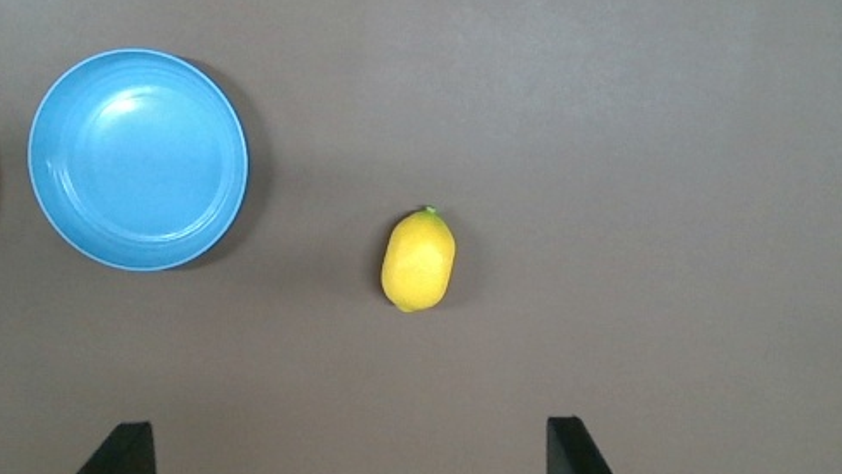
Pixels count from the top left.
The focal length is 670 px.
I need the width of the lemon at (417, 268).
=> 5.7 cm.
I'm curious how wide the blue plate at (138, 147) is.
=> 20.1 cm.
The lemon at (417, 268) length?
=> 9.2 cm.
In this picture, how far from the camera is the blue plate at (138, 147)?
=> 61.3 cm.
